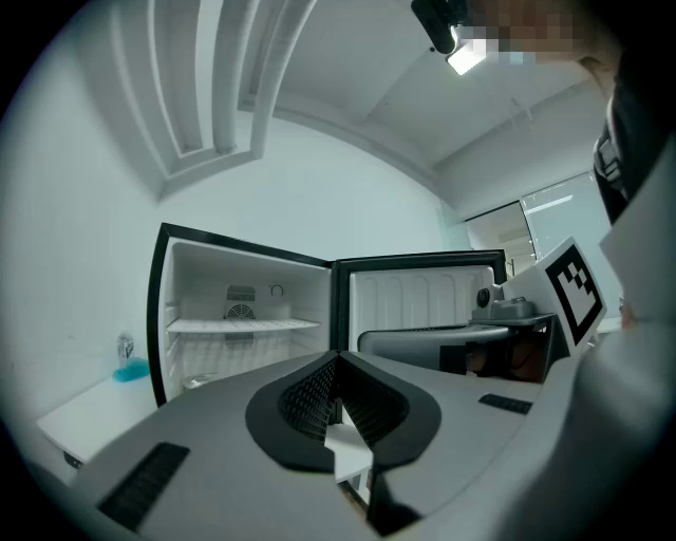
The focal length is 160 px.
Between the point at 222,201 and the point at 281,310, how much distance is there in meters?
0.67

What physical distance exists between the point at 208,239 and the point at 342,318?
1.111 ft

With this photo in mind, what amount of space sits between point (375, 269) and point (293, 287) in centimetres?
31.7

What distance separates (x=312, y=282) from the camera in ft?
1.60

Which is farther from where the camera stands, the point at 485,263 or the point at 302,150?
the point at 302,150

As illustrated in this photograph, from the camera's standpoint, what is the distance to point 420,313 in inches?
13.45

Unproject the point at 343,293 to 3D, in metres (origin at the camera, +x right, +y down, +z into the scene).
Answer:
(0.014, 0.054, 0.398)

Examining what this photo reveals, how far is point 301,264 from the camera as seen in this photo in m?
0.39

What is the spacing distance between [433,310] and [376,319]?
137 mm

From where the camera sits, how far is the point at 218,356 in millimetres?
369

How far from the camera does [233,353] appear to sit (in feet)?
1.33

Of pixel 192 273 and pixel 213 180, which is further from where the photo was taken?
pixel 213 180

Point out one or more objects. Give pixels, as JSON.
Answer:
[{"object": "shelf", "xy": [244, 325]}]

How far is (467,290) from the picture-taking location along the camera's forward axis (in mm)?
304

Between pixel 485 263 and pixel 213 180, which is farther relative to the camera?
pixel 213 180

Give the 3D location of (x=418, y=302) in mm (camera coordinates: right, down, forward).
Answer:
(187, 72, 344)

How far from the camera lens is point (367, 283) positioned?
1.257 ft

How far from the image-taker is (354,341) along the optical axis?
14.59 inches
